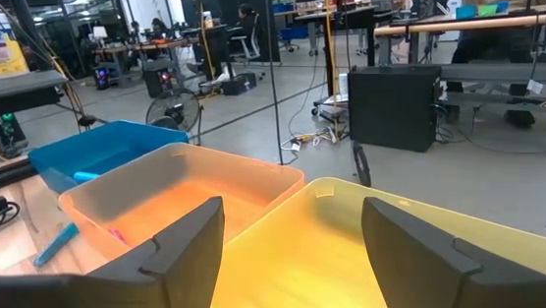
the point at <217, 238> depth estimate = 0.3 feet
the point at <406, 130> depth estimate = 7.6 feet
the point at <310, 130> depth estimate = 10.2 feet
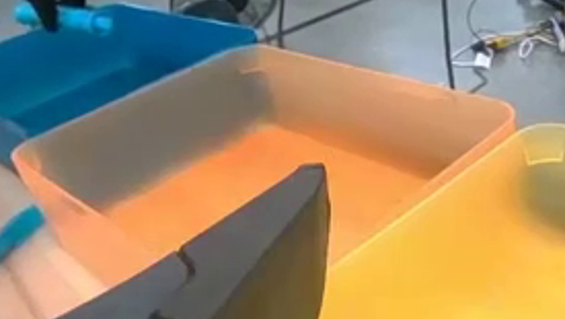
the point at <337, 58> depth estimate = 10.2 feet
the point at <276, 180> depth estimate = 1.5 feet
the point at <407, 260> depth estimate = 1.0 feet
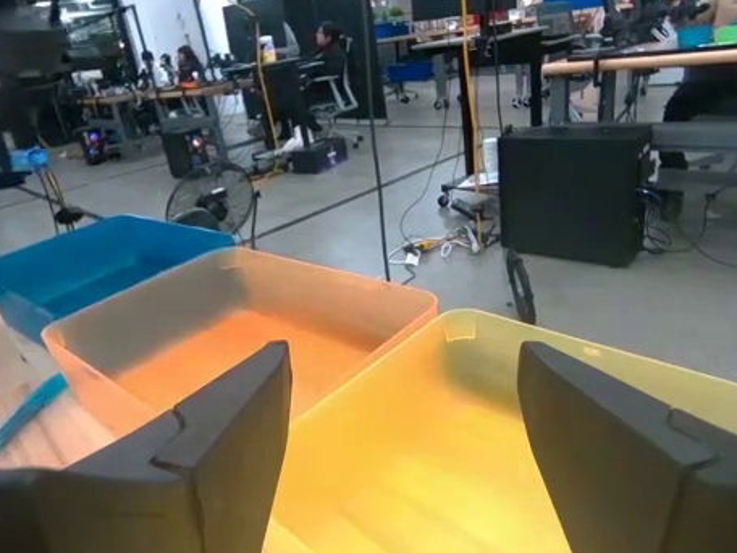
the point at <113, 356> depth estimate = 1.4 feet
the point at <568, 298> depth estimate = 7.0 feet
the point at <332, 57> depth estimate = 16.2 feet
